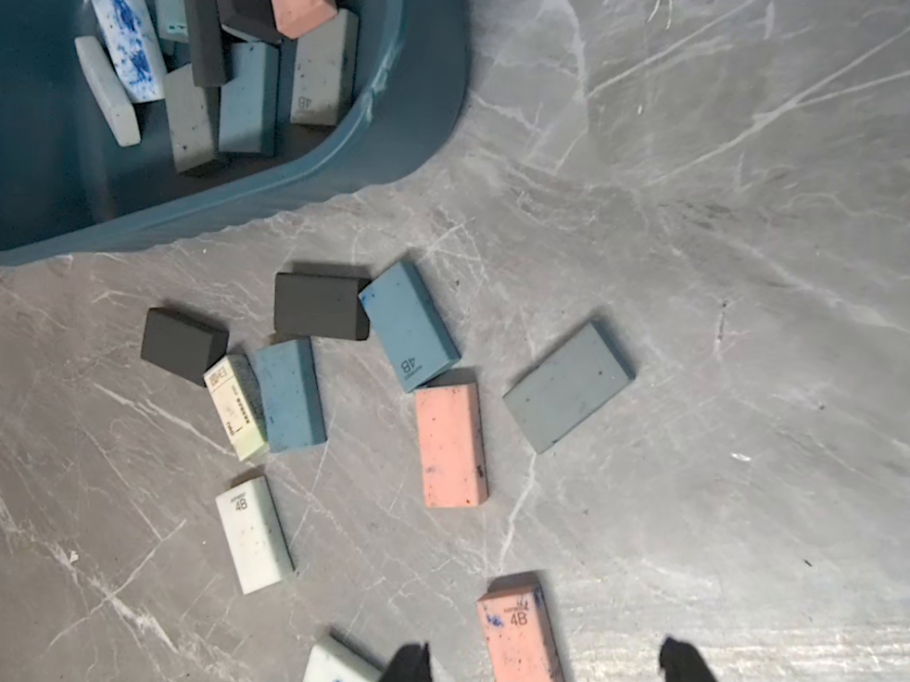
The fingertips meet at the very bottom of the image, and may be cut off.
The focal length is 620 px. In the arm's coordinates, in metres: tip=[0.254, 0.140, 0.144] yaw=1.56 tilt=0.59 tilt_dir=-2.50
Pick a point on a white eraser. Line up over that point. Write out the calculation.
White eraser: at (336, 681)
Going straight down, the gripper lands at: (697, 479)
Error right in the picture: about -0.149 m
Error up in the picture: about -0.093 m
Picture right, in the arm's axes = (cos(yaw), sin(yaw)) = (cos(1.56), sin(1.56)) = (0.011, 1.000)
Picture up, in the arm's axes = (-sin(yaw), cos(yaw)) = (-1.000, 0.011)
Move = error right * picture right + error up * picture up = -0.149 * (0.011, 1.000) + (-0.093) * (-1.000, 0.011) = (0.091, -0.150) m
Goal = tip + move = (0.254, 0.140) + (0.091, -0.150) = (0.345, -0.010) m
Length of the move = sqrt(0.091^2 + (-0.150)^2) = 0.175 m
Lined up already (within 0.02 m)? 0.175 >= 0.02, so no
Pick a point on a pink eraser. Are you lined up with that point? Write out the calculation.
Pink eraser: at (525, 663)
Going straight down, the gripper lands at: (697, 479)
Error right in the picture: about -0.061 m
Error up in the picture: about -0.068 m
Picture right, in the arm's axes = (cos(yaw), sin(yaw)) = (cos(1.56), sin(1.56)) = (0.011, 1.000)
Picture up, in the arm's axes = (-sin(yaw), cos(yaw)) = (-1.000, 0.011)
Move = error right * picture right + error up * picture up = -0.061 * (0.011, 1.000) + (-0.068) * (-1.000, 0.011) = (0.067, -0.062) m
Goal = tip + move = (0.254, 0.140) + (0.067, -0.062) = (0.321, 0.078) m
Length of the move = sqrt(0.067^2 + (-0.062)^2) = 0.091 m
Lined up (within 0.02 m)? 0.091 >= 0.02, so no
